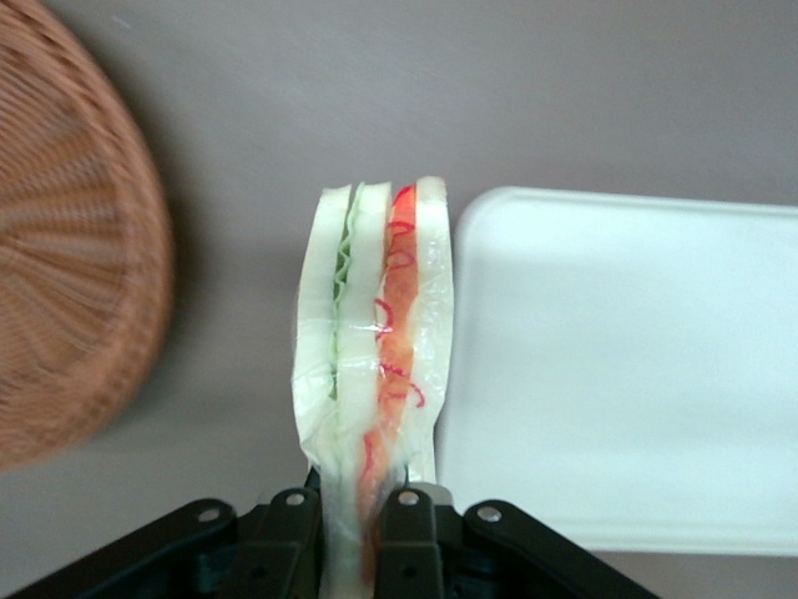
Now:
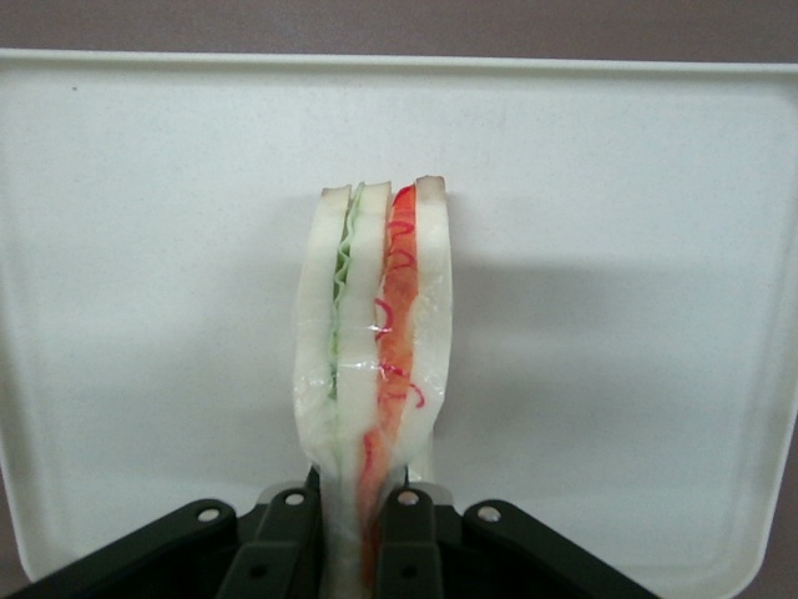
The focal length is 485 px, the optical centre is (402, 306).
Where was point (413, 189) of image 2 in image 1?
moved
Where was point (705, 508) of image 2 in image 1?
out of view
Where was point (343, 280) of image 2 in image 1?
moved
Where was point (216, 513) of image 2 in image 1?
on the gripper
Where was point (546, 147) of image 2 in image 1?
out of view
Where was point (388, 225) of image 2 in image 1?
moved
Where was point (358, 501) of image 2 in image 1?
moved
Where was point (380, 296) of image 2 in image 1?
moved
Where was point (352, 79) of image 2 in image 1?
[717, 211]
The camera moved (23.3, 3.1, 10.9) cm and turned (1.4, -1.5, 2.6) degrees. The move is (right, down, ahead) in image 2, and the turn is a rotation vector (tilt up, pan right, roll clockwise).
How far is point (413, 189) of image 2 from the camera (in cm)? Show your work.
Match in image 1: it moved, so can't triangulate
Estimated depth: about 15.7 cm
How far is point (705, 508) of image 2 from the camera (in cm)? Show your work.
Match in image 1: out of view, so can't triangulate
Estimated depth: about 25.4 cm
